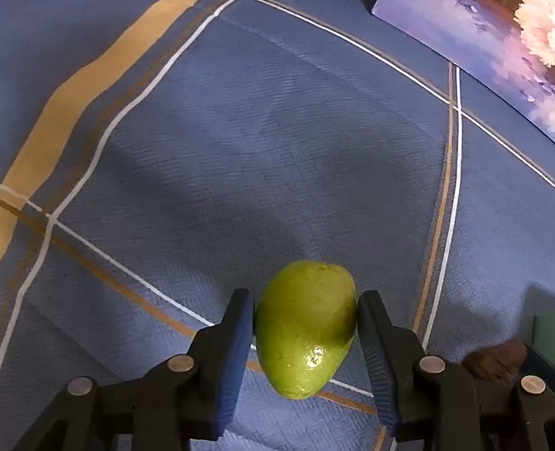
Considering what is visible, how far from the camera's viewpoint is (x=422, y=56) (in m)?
0.261

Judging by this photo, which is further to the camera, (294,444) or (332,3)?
(332,3)

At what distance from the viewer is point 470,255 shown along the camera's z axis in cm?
19.8

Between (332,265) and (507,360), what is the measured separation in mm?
116

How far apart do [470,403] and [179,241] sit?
13.4 centimetres

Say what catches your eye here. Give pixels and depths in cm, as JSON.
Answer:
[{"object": "blue plaid cloth", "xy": [240, 104], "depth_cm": 18.9}, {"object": "green mango", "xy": [306, 331], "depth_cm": 10.8}]

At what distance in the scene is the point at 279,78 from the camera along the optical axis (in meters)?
0.204

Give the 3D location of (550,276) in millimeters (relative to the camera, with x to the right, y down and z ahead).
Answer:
(220, 46, 214)

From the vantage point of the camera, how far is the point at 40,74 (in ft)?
0.532

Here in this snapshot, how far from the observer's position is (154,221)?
15.6cm

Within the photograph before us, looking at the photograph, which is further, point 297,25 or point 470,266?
point 297,25

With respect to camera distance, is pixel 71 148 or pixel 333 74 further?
pixel 333 74

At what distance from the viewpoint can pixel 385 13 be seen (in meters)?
0.259

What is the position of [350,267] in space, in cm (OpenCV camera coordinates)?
(3.8, 2.2, 17.5)

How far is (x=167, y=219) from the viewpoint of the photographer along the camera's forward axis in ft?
0.517

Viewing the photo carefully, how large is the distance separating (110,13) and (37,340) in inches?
8.36

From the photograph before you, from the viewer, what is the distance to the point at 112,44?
181 millimetres

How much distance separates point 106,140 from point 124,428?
0.141 meters
